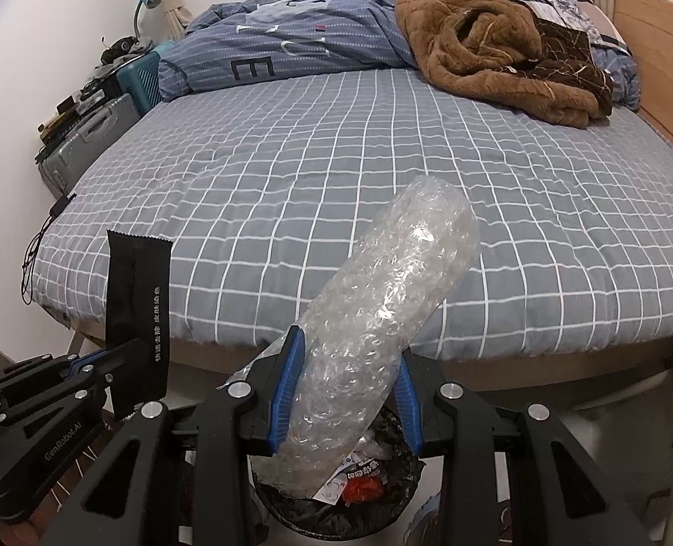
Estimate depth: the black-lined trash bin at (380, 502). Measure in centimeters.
42.3 cm

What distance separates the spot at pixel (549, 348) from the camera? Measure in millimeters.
259 mm

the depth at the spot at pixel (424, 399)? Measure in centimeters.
7.7 cm

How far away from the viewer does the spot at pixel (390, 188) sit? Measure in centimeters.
38.7 cm

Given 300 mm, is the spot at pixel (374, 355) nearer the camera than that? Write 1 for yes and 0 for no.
1

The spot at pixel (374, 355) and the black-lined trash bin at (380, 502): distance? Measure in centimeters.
51.0 cm

